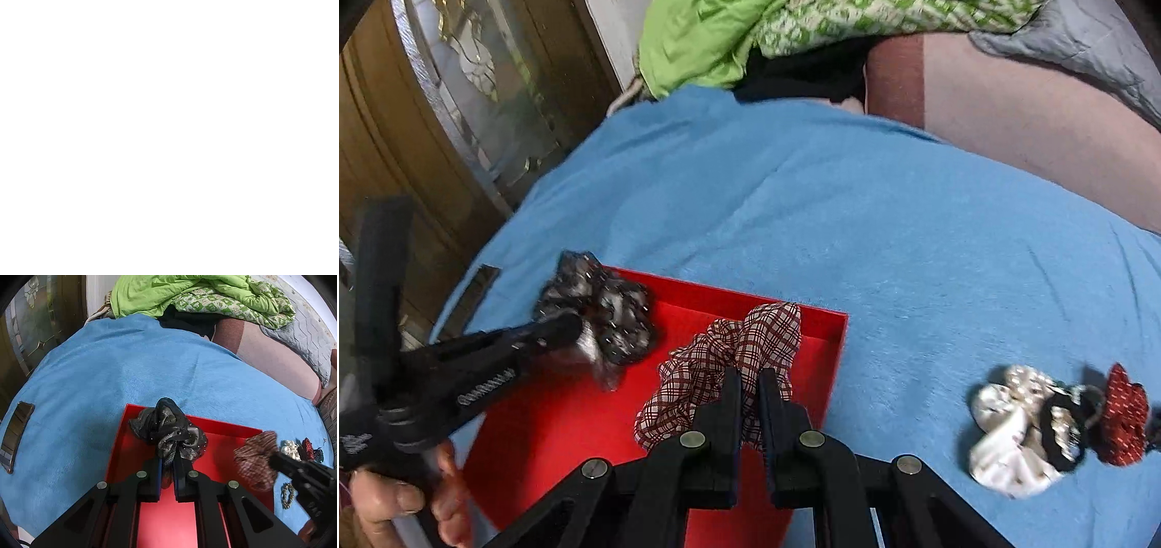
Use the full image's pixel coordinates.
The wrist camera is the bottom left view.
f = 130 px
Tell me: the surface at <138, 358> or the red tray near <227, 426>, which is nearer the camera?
The red tray near <227, 426> is in front.
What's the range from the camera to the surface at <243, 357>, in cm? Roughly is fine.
Estimated at 43 centimetres.
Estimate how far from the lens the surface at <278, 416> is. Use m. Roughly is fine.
0.27 metres.
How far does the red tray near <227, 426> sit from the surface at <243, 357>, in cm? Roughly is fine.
I'd say 42 centimetres.
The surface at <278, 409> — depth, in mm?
The surface at <278, 409> sits about 290 millimetres away.
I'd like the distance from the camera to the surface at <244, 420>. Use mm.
That's 236 millimetres.
